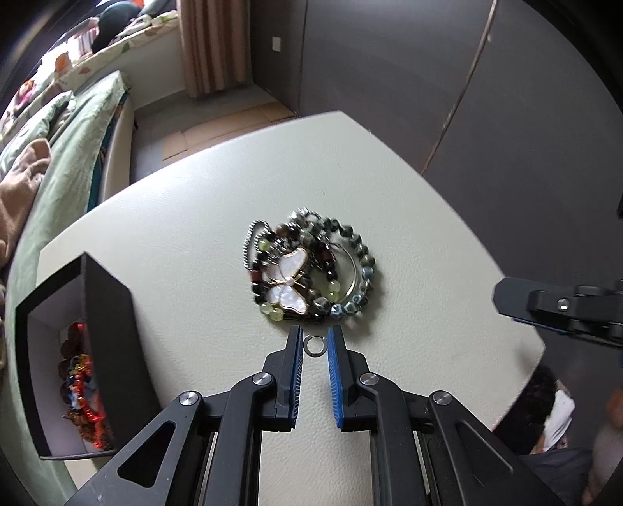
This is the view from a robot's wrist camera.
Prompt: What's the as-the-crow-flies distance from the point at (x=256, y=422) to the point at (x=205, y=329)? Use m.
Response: 0.094

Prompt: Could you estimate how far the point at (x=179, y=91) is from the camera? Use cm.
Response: 104.9

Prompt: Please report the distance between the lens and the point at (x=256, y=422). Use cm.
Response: 6.2

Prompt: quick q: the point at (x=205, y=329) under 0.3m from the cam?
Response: yes

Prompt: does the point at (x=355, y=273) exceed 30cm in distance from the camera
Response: no

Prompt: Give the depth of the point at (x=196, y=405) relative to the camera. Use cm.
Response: 6.2

